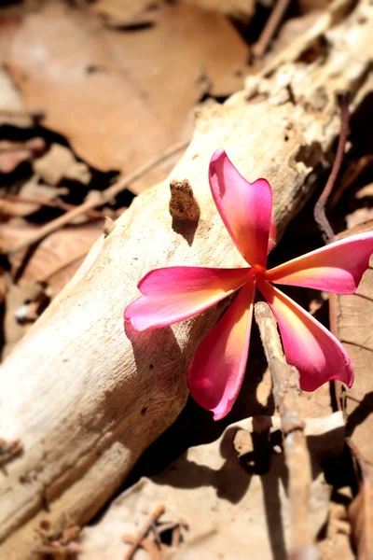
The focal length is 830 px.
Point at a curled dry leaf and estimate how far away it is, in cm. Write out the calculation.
Position in the image: (215, 503)
Edges: (83, 537), (342, 443)
Size in pixels = sqrt((342 - 83)^2 + (537 - 443)^2) = 276 px
True size: about 6.6 cm
Depth = focal length * true size / size in pixels = 830 * 6.6 / 276 = 19.8 cm
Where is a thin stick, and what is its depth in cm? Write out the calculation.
Position in the image: (290, 432)
Edges: (264, 301), (309, 557)
Size in pixels = sqrt((309 - 264)^2 + (557 - 301)^2) = 260 px
True size: about 5.5 cm
Depth = focal length * true size / size in pixels = 830 * 5.5 / 260 = 17.6 cm
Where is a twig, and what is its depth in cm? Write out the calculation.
Position in the image: (96, 202)
Edges: (8, 254), (187, 142)
Size in pixels = sqrt((187 - 8)^2 + (254 - 142)^2) = 211 px
True size: about 7.0 cm
Depth = focal length * true size / size in pixels = 830 * 7.0 / 211 = 27.5 cm
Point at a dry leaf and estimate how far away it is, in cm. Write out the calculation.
Position in the image: (61, 166)
Edges: (34, 161), (90, 174)
Size in pixels = sqrt((90 - 34)^2 + (174 - 161)^2) = 57 px
True size: about 2.1 cm
Depth = focal length * true size / size in pixels = 830 * 2.1 / 57 = 30.6 cm
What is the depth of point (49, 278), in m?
0.267
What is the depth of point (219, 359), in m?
0.197
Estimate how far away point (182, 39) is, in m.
0.317
